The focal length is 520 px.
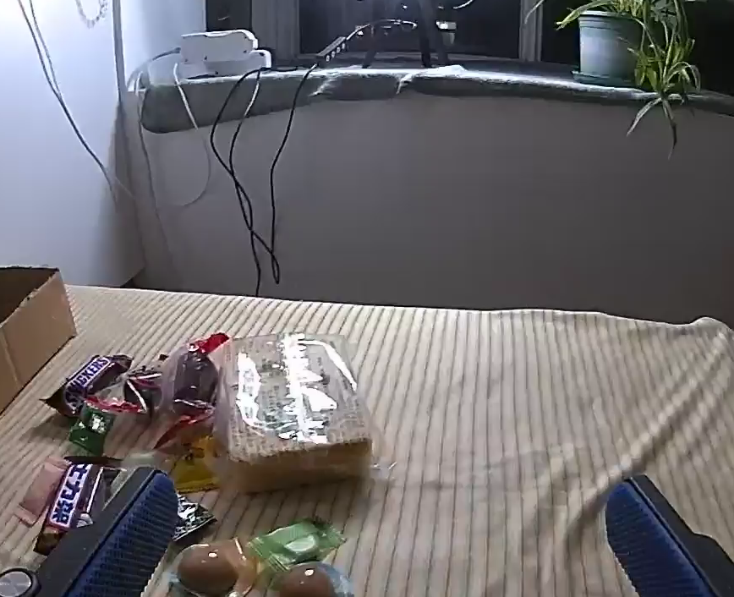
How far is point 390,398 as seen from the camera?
1.149 feet

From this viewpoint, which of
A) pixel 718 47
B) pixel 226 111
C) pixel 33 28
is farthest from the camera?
pixel 718 47

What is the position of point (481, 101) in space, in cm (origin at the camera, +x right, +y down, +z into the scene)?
(15.3, -26.9, 66.1)

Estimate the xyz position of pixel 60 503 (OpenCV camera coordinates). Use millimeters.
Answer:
(-170, 109, 234)

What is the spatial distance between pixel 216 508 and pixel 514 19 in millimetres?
1423

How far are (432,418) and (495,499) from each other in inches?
3.10

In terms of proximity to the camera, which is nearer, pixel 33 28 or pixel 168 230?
pixel 33 28

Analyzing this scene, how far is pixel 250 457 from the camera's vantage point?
265 millimetres

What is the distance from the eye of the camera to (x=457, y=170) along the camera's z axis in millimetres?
707

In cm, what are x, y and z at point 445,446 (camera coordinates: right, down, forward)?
(4.7, 9.0, 30.5)

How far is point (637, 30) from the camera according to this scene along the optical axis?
59.1 centimetres

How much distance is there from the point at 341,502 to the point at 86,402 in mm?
186

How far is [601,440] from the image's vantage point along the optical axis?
29.9 centimetres

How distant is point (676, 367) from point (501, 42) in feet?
4.02

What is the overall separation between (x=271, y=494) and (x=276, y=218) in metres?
0.57

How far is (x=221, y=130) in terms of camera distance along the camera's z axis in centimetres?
74.6

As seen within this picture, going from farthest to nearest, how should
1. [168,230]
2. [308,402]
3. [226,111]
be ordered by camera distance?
1. [168,230]
2. [226,111]
3. [308,402]

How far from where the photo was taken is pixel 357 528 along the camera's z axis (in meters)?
0.25

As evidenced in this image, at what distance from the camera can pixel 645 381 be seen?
1.147ft

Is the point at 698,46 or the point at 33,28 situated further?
the point at 698,46

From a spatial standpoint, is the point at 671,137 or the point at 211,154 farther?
the point at 211,154

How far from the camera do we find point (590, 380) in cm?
35.6

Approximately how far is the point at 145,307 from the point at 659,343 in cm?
46.8
